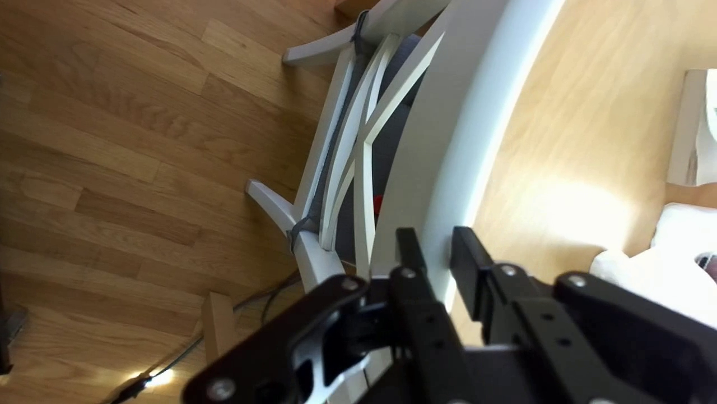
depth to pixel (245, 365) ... 8.9 cm.
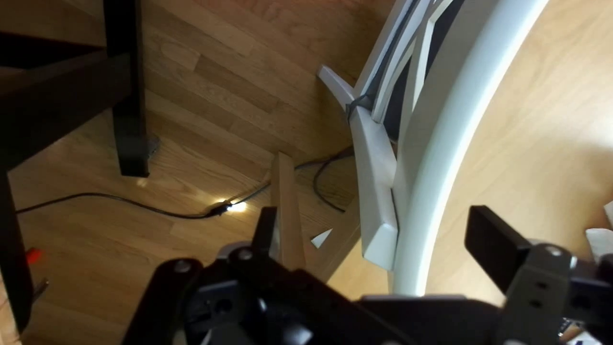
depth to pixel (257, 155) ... 119.3 cm.
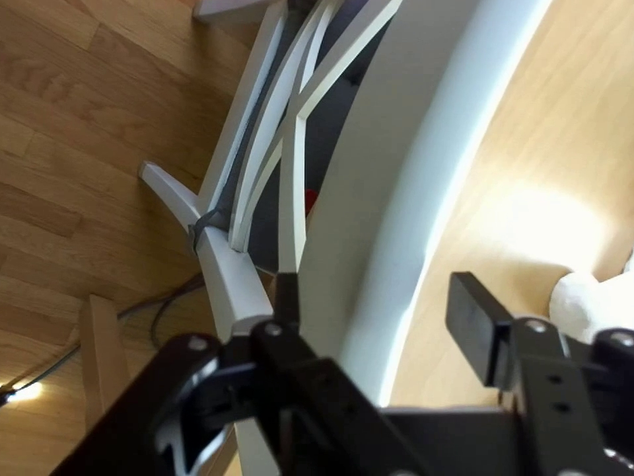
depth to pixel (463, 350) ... 15.5 cm.
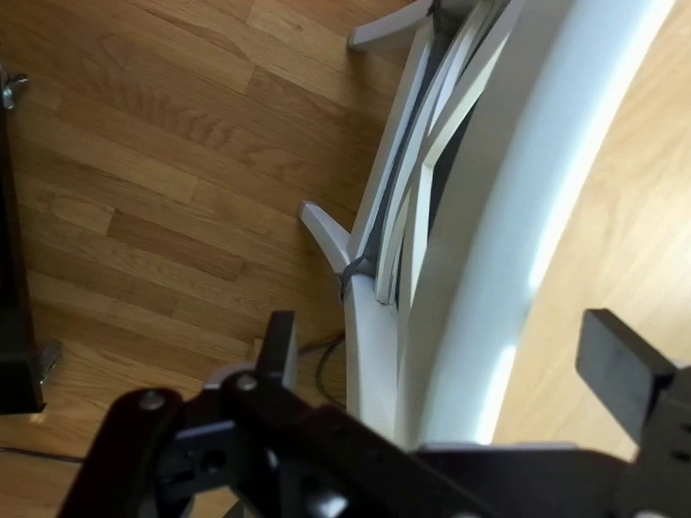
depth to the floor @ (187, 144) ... 99.3 cm.
